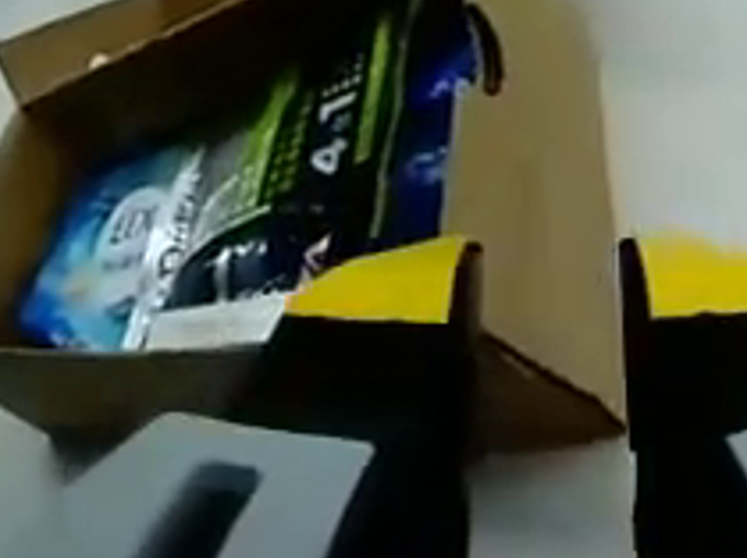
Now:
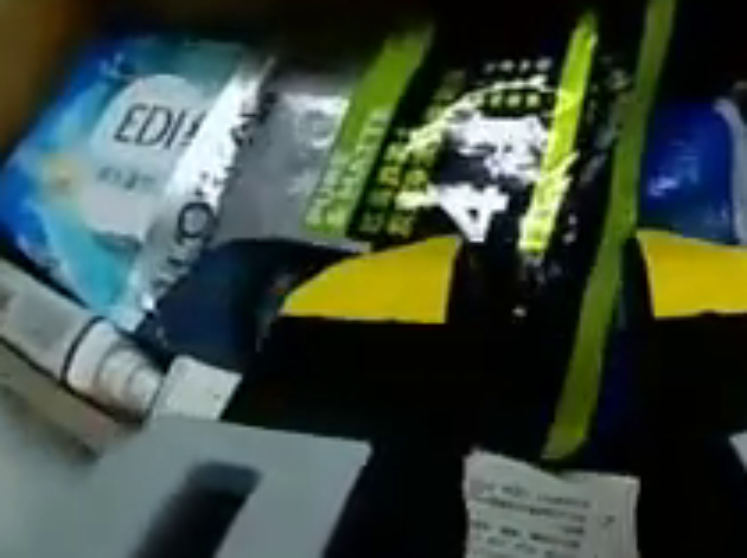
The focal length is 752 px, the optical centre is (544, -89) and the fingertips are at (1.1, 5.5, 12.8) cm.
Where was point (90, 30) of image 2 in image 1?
[78, 180]
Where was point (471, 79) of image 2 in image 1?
[317, 107]
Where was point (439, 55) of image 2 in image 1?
[299, 99]
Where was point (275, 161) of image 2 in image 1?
[211, 201]
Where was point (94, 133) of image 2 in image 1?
[96, 250]
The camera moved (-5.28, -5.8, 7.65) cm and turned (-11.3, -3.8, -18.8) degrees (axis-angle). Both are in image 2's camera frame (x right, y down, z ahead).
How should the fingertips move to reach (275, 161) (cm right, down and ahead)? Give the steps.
Match in image 1: (211, 201)
Lens distortion: large, but it has little effect on this depth
Corrected for the turn = (211, 201) rotated by (11.3, 3.8, 18.8) degrees = (233, -67)
Disparity in y = -67 − 161 = -228 px
Pixels from centre = -67 − (-89) = 22 px
Depth = (focal length × move down − pixels from centre × move ahead) ÷ disparity = (752 × (-5.8) − 22 × 7.65) ÷ (-228) = (-4361.6 − 168.3) ÷ (-228) = -4529.9 ÷ (-228) = 19.9 cm
Right of the camera ≈ -7.8 cm
Down from the camera ≈ 7.3 cm
From the fingertips = (right, down, depth) − fingertips = (-7.8, 7.3, 19.9) − (1.1, 5.5, 12.8) = (-8.9, 1.8, 7.1) cm
Is that point where the fingertips would close? no
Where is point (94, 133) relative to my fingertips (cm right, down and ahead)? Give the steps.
Match in image 1: (96, 250)
Lens distortion: large, but it has little effect on this depth
Corrected for the turn = (96, 250) rotated by (11.3, 3.8, 18.8) degrees = (125, -60)
Disparity in y = -60 − 133 = -193 px
Pixels from centre = -60 − (-89) = 29 px
Depth = (focal length × move down − pixels from centre × move ahead) ÷ disparity = (752 × (-5.8) − 29 × 7.65) ÷ (-193) = (-4361.6 − 221.85) ÷ (-193) = -4583.45 ÷ (-193) = 23.7 cm
Right of the camera ≈ -16.9 cm
Down from the camera ≈ 8.4 cm
From the fingertips = (right, down, depth) − fingertips = (-16.9, 8.4, 23.7) − (1.1, 5.5, 12.8) = (-18.0, 2.9, 10.9) cm
Is that point where the fingertips would close? no
